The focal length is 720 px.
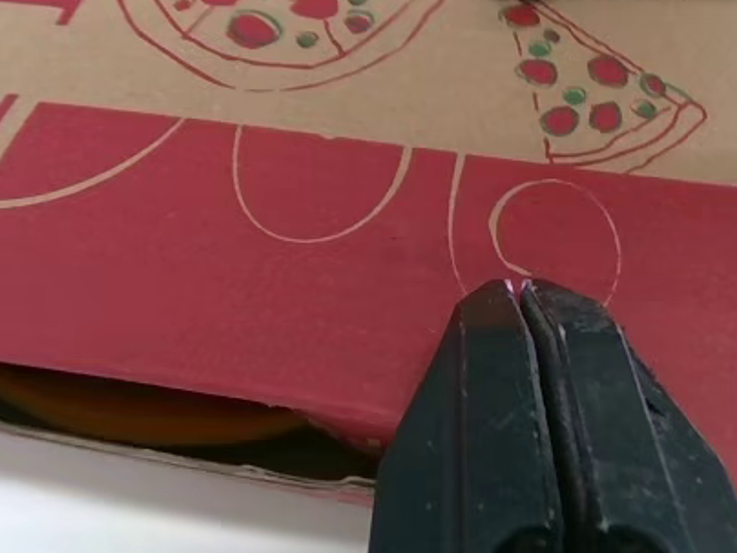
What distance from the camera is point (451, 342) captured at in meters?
0.084

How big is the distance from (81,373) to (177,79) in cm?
5.8

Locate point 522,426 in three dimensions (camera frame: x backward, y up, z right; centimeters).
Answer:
(-6.6, -1.4, 1.4)

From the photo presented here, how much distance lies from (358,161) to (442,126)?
16 millimetres

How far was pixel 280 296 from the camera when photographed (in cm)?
10.9

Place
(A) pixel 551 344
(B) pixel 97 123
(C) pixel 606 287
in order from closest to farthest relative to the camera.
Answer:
(A) pixel 551 344 < (C) pixel 606 287 < (B) pixel 97 123

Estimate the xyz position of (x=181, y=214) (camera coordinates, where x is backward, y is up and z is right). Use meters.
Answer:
(-0.119, 0.010, -0.030)

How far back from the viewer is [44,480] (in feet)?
0.534

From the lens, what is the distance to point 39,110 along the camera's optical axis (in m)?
0.135

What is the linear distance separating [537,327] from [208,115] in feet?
0.245

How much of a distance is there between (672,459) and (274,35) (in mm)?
110

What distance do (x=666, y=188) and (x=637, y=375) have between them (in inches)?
1.92

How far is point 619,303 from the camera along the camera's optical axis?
10.1 cm

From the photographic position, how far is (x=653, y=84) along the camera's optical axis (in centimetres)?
12.0

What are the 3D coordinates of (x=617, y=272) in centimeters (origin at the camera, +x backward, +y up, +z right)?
(-10.3, 0.0, 3.7)

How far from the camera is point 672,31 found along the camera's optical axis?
0.124 m

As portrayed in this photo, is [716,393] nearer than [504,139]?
Yes

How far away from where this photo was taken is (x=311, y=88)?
0.130 m

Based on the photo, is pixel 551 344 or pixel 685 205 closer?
pixel 551 344

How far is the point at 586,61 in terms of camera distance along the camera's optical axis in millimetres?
124

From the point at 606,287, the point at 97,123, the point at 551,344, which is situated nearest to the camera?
the point at 551,344

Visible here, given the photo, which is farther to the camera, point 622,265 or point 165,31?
point 165,31
